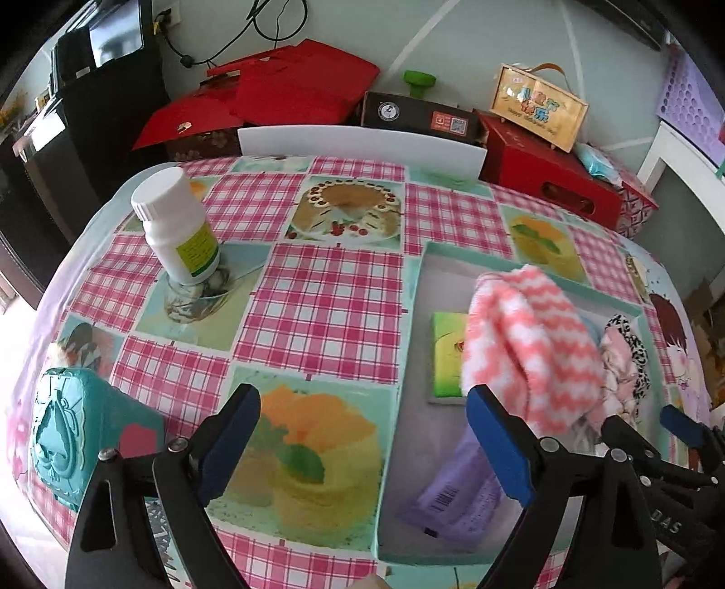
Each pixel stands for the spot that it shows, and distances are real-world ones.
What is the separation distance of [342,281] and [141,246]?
24.6cm

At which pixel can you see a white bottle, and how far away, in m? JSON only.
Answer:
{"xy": [179, 227], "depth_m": 0.170}

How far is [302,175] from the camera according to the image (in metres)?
0.310

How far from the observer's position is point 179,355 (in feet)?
0.602

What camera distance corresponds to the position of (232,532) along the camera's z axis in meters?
0.122

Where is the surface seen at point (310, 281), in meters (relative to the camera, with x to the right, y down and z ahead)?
(-0.042, -0.026, 0.230)

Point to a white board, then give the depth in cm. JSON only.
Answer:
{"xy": [363, 145], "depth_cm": 36.0}

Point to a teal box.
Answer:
[68, 431]

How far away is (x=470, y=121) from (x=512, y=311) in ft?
1.163

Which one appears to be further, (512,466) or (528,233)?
(528,233)

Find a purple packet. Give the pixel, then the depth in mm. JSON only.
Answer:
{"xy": [457, 499], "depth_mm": 125}

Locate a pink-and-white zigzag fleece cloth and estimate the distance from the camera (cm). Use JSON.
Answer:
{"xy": [529, 345], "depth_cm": 12.3}

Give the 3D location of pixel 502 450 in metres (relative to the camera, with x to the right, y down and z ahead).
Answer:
(0.046, 0.045, 0.074)

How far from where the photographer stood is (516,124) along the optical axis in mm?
431

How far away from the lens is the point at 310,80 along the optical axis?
30.5 centimetres

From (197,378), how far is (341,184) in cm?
25.4

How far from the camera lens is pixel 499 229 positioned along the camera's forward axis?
27.9 centimetres

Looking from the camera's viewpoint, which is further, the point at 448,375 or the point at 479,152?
the point at 479,152

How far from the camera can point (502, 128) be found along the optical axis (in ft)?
1.339

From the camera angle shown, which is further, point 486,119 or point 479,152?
point 486,119

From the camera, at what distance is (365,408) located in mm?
173

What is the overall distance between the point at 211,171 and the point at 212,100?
242mm
